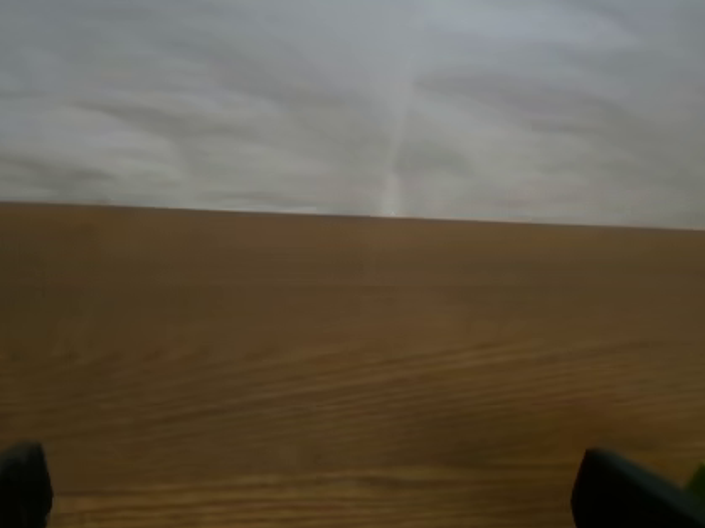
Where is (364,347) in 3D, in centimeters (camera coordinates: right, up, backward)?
(0.9, -6.7, -44.1)

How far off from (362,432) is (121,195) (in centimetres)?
41.0

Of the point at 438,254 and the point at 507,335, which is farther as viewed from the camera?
the point at 438,254

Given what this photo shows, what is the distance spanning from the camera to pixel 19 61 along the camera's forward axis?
51.2 centimetres

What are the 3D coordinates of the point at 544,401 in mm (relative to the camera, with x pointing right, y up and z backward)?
(143, -103, -420)

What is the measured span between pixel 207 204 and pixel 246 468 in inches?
15.38

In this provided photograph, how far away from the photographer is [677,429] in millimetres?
418

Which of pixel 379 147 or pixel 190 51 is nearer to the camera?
pixel 190 51

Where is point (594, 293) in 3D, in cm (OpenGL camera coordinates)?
(25.6, -3.2, -60.3)

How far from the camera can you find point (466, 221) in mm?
739

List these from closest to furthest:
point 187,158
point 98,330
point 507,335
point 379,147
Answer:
point 98,330 < point 507,335 < point 187,158 < point 379,147

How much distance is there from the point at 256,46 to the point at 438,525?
479 millimetres

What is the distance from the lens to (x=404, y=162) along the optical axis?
67.3 cm

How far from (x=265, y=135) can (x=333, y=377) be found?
0.32 m

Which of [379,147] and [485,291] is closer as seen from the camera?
[485,291]

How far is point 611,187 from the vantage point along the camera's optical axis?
30.54 inches

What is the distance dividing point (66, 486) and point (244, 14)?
18.27 inches

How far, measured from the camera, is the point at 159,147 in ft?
1.93

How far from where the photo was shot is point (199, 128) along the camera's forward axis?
1.936 feet

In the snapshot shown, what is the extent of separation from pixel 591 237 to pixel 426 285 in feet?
1.05

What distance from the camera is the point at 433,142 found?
2.201 feet

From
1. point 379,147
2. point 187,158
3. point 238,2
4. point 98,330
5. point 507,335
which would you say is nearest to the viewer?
point 98,330

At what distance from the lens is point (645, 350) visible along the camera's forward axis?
51.4 centimetres
